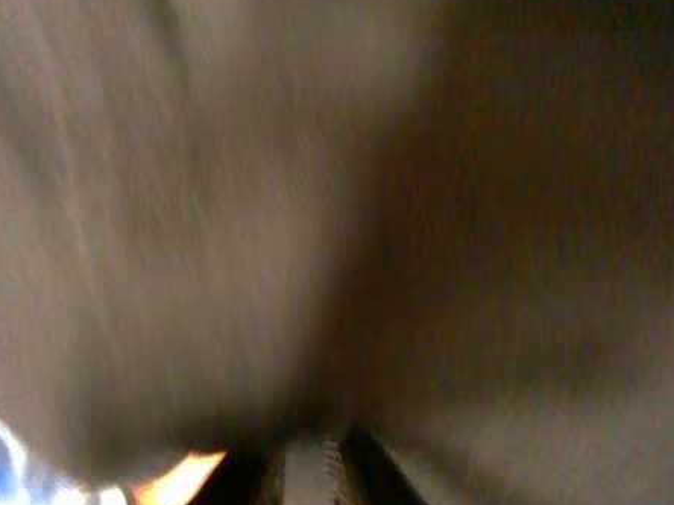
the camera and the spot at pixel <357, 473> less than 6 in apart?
Yep
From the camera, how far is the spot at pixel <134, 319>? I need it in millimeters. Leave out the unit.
101
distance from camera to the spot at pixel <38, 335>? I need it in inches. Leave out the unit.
4.2
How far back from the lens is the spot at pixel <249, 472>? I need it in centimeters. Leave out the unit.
6.5
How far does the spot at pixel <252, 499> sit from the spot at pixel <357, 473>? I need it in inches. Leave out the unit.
0.6
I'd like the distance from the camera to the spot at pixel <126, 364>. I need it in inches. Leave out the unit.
4.1
